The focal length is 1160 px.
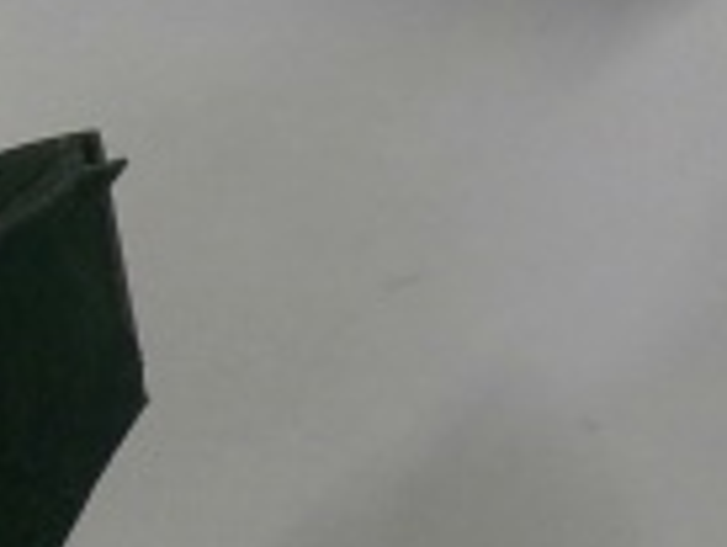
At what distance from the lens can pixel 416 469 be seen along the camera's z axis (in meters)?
0.139

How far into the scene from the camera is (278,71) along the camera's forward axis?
0.168 metres

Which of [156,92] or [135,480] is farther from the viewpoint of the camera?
[156,92]

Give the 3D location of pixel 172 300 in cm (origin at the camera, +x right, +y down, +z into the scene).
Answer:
(-2.4, 0.3, 15.2)

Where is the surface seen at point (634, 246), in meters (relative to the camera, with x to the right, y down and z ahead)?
(0.036, -0.004, 0.151)

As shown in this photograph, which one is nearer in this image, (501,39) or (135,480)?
(135,480)

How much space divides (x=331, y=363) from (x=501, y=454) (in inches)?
0.95

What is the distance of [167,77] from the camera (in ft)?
0.554

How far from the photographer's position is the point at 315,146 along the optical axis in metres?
0.162

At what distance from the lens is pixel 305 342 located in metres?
0.148

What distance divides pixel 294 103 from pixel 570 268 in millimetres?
46

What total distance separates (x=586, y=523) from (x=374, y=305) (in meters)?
0.039

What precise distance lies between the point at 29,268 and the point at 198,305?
0.215 ft

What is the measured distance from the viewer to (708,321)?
0.146m

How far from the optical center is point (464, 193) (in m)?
0.157

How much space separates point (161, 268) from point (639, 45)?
75 mm

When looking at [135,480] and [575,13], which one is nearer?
[135,480]

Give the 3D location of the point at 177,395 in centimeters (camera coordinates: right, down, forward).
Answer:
(-2.2, 1.5, 14.5)

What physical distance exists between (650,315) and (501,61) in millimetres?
45

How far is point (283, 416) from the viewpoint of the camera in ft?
0.470

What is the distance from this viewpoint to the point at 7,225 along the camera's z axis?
84mm
